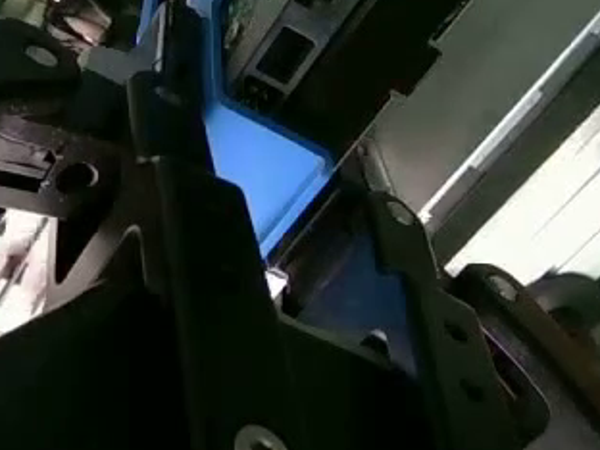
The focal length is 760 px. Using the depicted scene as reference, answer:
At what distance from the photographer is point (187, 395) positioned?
7.0 cm

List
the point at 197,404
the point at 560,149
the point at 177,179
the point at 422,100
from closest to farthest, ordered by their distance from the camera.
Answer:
1. the point at 197,404
2. the point at 177,179
3. the point at 560,149
4. the point at 422,100

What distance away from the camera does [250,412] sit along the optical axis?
72 millimetres

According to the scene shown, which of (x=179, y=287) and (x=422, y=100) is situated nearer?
(x=179, y=287)

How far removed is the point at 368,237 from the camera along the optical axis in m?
0.124

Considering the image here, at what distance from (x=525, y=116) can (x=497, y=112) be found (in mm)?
15

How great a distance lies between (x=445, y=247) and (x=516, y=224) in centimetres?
24.4

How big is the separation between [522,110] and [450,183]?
4.6 cm

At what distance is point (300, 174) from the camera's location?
136 mm

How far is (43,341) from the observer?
7.4 centimetres

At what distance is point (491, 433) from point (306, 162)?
5.9 cm

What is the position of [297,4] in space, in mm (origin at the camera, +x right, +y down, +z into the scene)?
(0, -37, 126)

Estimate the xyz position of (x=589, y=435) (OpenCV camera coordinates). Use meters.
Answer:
(0.037, 0.027, 0.110)

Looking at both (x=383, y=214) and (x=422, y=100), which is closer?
(x=383, y=214)

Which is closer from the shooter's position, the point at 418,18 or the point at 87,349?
the point at 87,349

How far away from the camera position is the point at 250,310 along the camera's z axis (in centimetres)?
8.3

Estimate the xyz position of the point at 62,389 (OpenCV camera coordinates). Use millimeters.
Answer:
(-22, 15, 71)

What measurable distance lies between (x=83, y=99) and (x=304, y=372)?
5.2cm

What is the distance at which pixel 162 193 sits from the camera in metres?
0.091

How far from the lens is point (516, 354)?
0.121 m

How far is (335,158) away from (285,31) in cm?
2.5

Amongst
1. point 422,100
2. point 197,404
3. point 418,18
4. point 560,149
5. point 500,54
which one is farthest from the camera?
point 422,100

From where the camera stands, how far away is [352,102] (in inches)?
5.32
